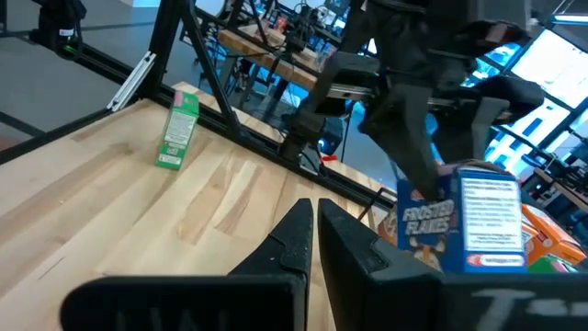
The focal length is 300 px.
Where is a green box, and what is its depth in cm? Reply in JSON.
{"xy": [185, 111], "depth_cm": 48.4}
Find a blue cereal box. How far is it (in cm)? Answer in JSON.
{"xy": [460, 231], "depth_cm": 17.6}
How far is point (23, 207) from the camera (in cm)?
36.1
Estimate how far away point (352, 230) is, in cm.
7.8
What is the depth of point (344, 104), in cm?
23.9
